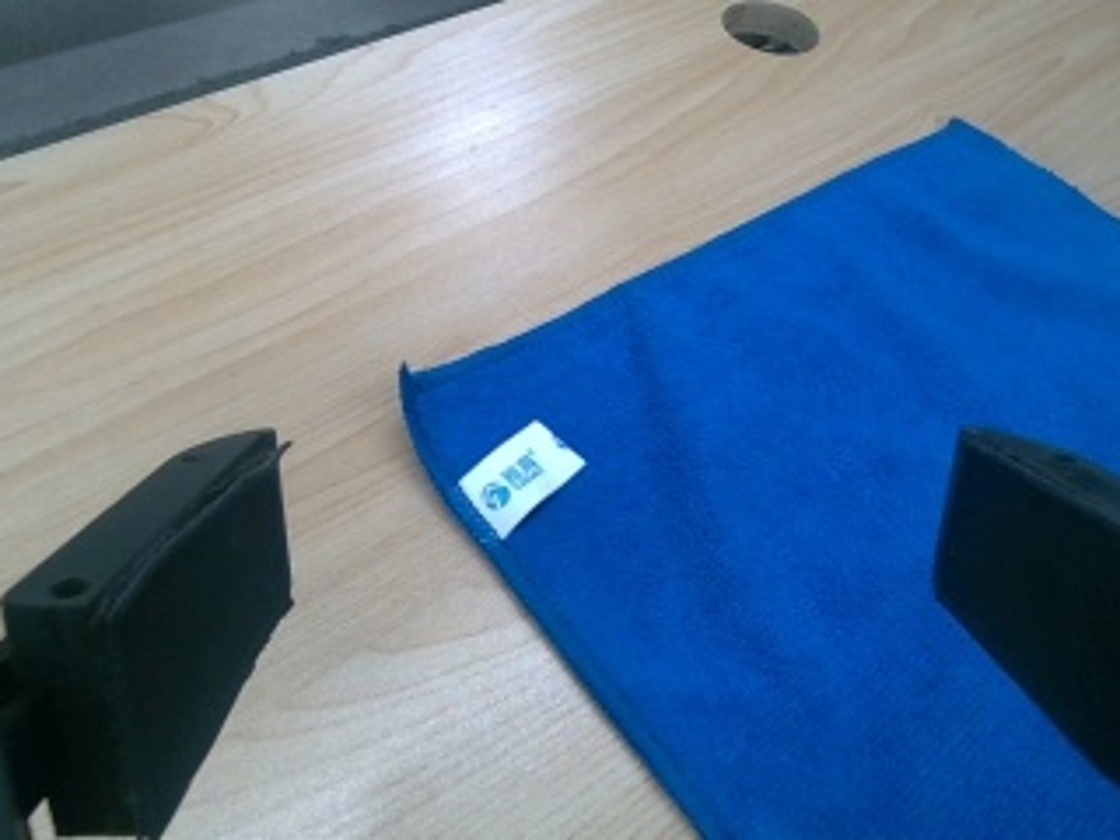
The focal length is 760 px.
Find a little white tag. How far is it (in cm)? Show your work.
Pixel: (530, 463)
Edge pixels: (498, 450), (542, 499)
Apparent size = sqrt((542 - 498)**2 + (499 - 450)**2) = 66 px
Actual size ~ 2.0 cm
Depth = focal length * actual size / apparent size = 760 * 2.0 / 66 = 23.0 cm
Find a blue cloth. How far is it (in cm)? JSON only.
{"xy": [932, 302], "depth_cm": 27.3}
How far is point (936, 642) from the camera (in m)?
0.20
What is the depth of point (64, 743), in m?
0.06
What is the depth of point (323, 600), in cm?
19.6
